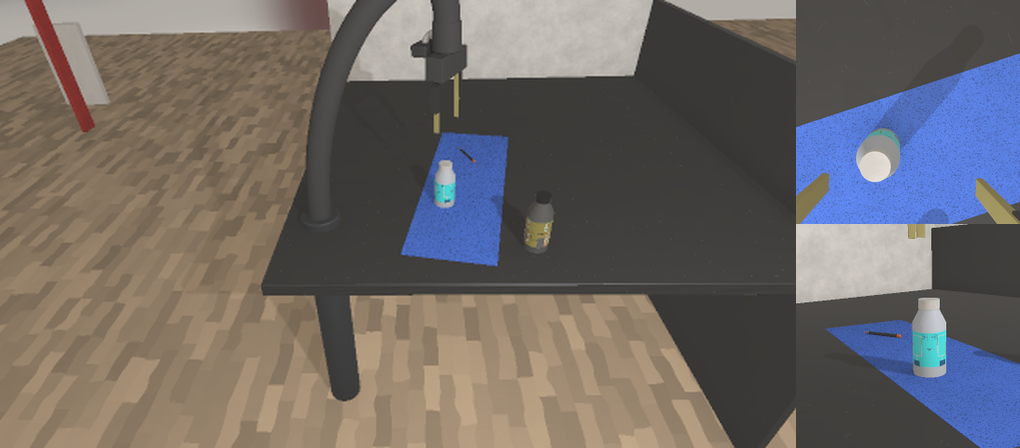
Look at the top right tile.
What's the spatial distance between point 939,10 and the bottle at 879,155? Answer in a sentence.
That's roughly 21.8 cm.

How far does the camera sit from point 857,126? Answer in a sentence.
I'd estimate 33.8 cm.

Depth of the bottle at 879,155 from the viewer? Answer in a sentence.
It's 23.3 cm away.

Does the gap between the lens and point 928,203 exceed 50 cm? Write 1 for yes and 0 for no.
0

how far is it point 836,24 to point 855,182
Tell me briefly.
~21.9 cm

